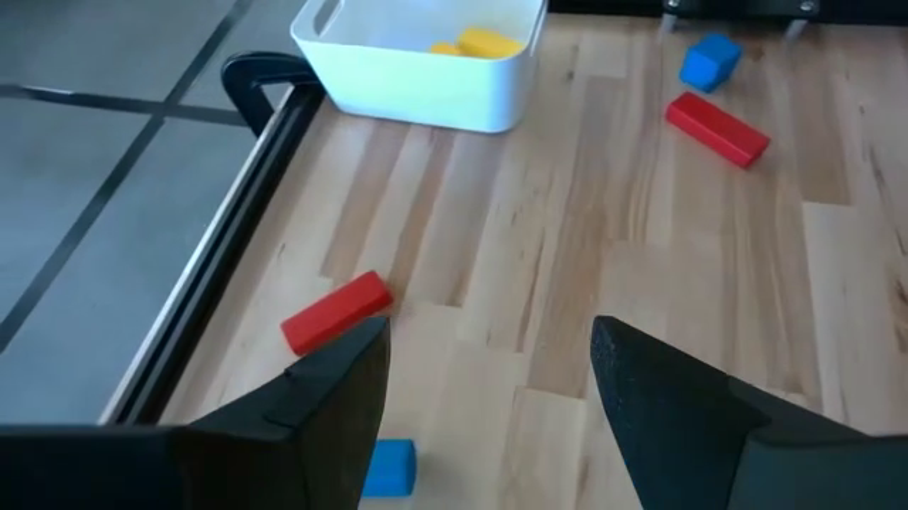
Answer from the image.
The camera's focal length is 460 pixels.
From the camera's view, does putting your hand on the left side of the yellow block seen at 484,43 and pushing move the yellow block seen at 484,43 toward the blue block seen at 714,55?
yes
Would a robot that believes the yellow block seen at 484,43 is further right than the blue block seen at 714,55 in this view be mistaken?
yes
